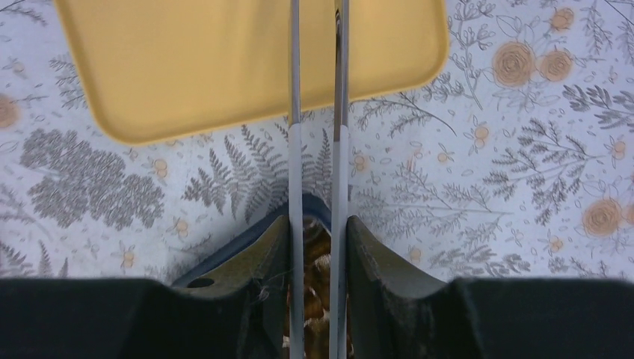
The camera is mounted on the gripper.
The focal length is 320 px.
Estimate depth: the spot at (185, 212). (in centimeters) about 30.3 centimeters
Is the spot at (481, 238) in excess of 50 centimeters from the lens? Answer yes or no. no
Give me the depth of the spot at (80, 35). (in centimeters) about 26.6 centimeters
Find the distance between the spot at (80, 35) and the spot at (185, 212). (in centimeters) about 17.1 centimeters
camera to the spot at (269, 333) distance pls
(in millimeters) about 77 millimeters
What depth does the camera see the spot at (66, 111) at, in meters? about 0.281 meters
